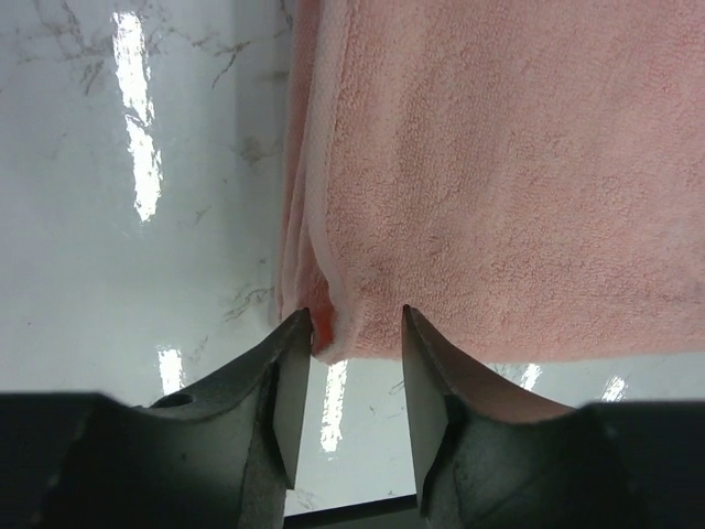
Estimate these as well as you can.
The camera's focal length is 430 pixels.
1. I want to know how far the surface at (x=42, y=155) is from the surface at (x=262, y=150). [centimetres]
Approx. 6.5 centimetres.
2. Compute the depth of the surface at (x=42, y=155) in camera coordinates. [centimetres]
Approx. 12.8 centimetres.
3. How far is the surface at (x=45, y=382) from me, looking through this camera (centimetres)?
Approx. 16.4 centimetres.
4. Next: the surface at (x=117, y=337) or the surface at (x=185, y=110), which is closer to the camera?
The surface at (x=185, y=110).
